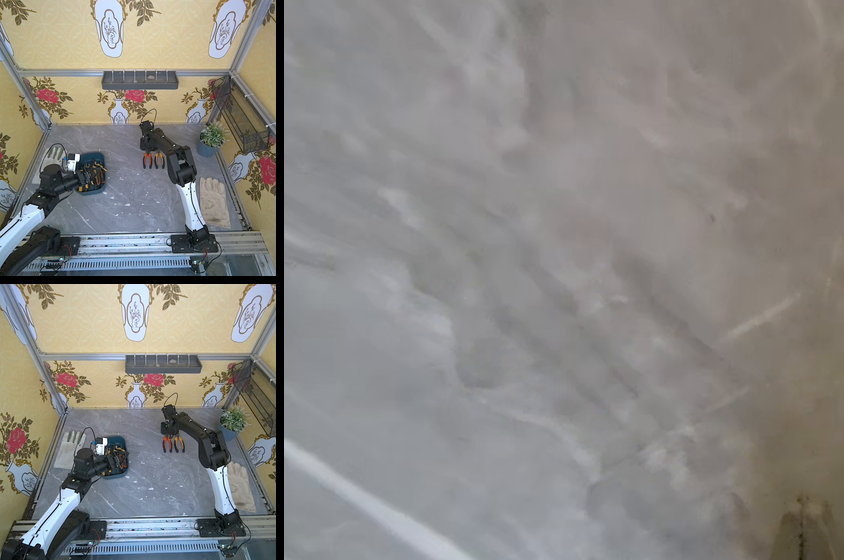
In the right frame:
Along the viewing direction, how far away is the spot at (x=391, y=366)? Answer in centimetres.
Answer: 13.6 centimetres
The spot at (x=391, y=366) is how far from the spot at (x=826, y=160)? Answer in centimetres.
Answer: 8.9 centimetres
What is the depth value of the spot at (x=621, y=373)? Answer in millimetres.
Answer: 119 millimetres
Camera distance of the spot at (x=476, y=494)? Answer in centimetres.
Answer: 12.9 centimetres
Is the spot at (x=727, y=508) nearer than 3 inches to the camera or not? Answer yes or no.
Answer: No
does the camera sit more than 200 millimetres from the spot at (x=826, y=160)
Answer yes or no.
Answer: No
